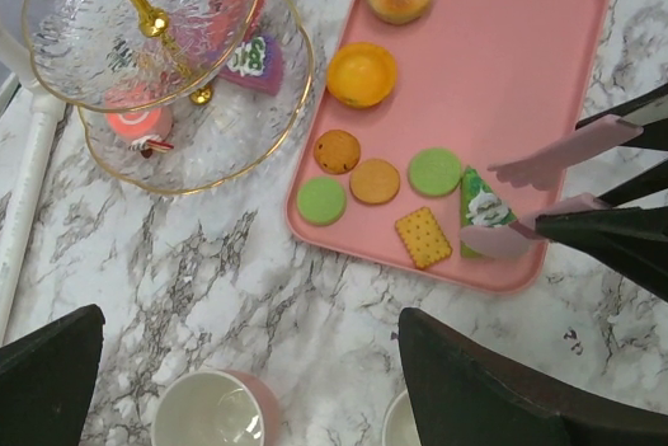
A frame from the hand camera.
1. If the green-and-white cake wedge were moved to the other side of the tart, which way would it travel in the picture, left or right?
Left
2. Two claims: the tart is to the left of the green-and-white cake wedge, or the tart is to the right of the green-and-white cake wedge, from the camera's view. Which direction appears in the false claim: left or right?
Right
